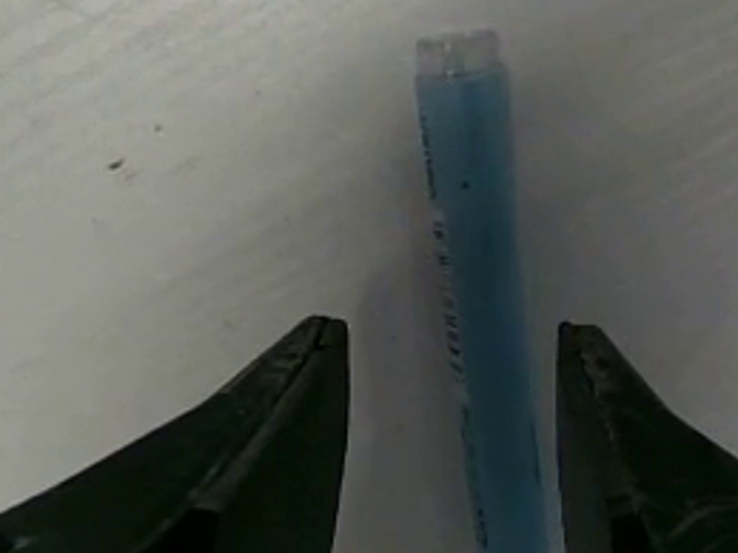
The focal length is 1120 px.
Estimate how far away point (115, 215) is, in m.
0.16
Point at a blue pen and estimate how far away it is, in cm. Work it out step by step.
Pixel: (463, 84)
Opposite edges: (450, 374), (527, 367)
Apparent size = √((527 - 450)² + (374 - 367)²) = 77 px
Actual size ≈ 1.1 cm
Depth = focal length · actual size / apparent size = 1120 · 1.1 / 77 = 16.0 cm
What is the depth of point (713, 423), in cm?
17.3
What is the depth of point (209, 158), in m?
0.16
